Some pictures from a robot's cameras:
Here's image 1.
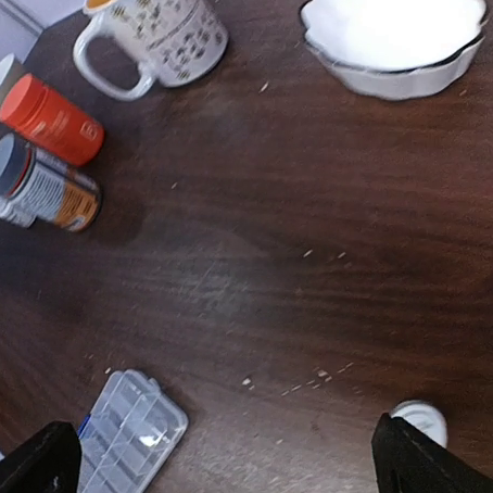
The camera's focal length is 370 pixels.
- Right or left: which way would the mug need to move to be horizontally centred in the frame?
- Right
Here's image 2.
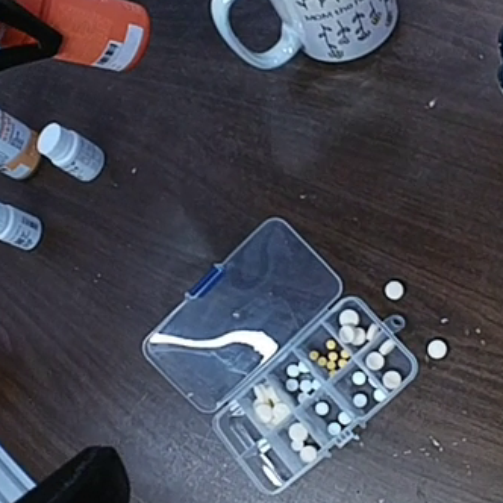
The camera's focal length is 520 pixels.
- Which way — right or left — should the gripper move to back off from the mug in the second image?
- Left
